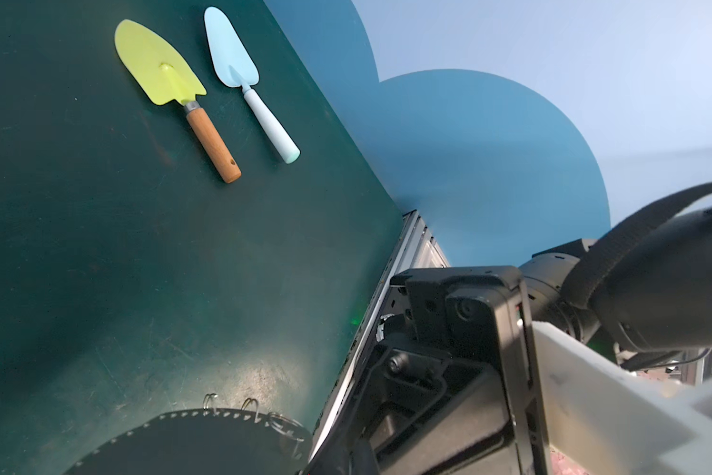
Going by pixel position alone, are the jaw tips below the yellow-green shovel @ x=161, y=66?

Yes.

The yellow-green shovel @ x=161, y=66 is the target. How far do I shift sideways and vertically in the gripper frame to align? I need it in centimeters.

20.3 centimeters to the left, 12.1 centimeters up.

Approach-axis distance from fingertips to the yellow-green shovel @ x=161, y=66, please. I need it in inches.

14.0 inches.

